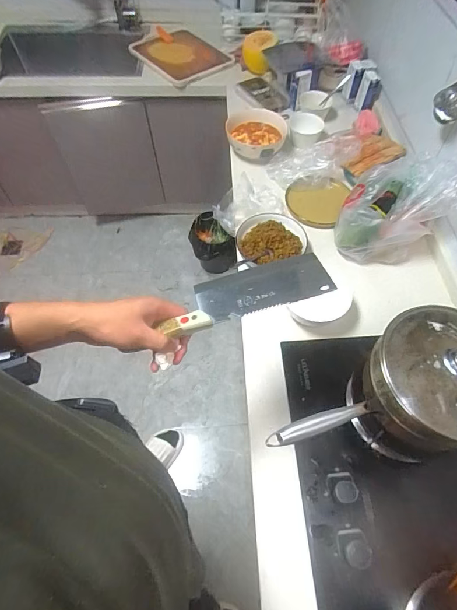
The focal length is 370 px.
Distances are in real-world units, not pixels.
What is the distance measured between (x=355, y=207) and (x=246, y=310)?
639 mm

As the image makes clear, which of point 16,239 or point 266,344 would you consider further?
point 16,239

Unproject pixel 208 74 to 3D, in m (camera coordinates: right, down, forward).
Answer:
(-0.084, -1.019, 1.616)

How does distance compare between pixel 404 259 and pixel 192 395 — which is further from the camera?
pixel 192 395

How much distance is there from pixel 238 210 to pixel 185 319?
0.663 metres

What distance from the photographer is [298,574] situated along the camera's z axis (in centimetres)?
65.1

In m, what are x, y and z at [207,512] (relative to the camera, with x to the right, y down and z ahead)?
(-0.078, 0.807, 1.470)

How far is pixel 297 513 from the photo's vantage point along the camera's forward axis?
704 millimetres

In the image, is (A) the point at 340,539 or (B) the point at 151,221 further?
(B) the point at 151,221

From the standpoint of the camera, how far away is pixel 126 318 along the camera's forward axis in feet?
1.593

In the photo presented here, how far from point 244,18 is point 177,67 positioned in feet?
1.241

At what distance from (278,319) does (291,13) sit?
146.4cm

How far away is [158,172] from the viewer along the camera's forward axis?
2.260 metres

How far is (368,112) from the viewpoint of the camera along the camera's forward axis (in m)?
1.390

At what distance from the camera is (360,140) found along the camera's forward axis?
1206 mm

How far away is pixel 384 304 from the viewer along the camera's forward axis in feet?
3.286

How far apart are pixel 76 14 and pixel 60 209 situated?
3.472ft

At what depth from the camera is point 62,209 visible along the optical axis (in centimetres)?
241.9

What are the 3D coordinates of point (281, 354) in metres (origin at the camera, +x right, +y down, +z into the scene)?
(0.130, 0.119, 0.889)

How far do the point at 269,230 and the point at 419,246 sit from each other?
1.409ft

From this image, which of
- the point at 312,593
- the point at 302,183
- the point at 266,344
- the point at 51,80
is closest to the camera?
the point at 312,593

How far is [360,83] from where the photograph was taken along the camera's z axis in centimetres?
138.0

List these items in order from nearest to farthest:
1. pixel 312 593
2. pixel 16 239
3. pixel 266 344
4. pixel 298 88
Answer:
1. pixel 312 593
2. pixel 266 344
3. pixel 298 88
4. pixel 16 239
